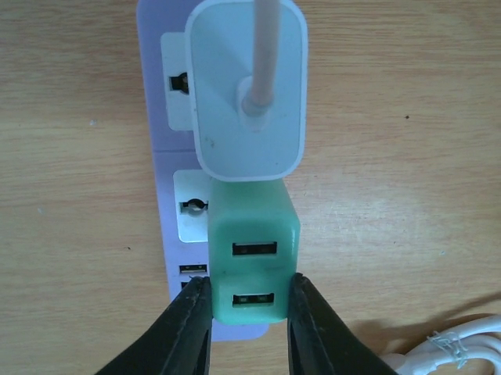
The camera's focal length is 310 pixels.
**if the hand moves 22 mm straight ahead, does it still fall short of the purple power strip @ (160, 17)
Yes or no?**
yes

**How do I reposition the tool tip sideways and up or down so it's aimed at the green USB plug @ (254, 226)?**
1 mm right; 26 mm up

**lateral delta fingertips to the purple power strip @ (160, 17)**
30 mm left

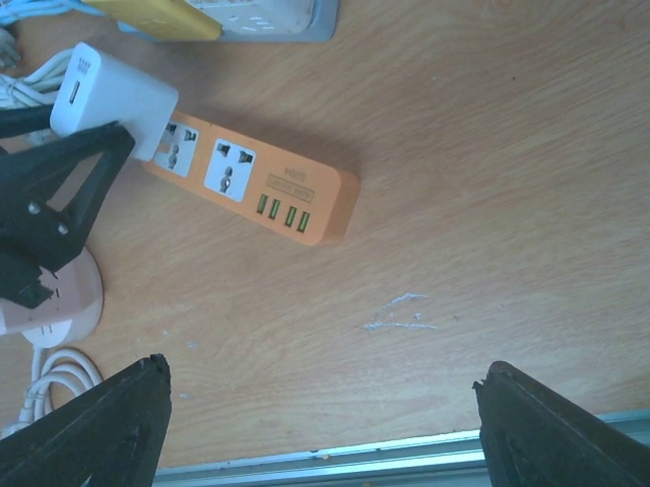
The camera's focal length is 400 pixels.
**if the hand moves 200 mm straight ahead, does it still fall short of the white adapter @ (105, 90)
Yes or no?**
no

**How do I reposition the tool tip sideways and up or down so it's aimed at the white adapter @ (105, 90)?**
116 mm left; 52 mm up

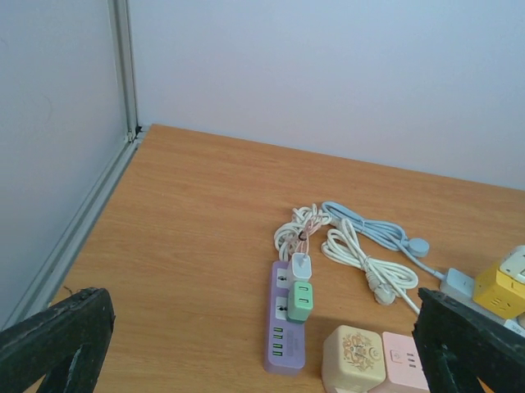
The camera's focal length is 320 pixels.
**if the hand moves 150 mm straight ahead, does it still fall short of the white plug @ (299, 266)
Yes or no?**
yes

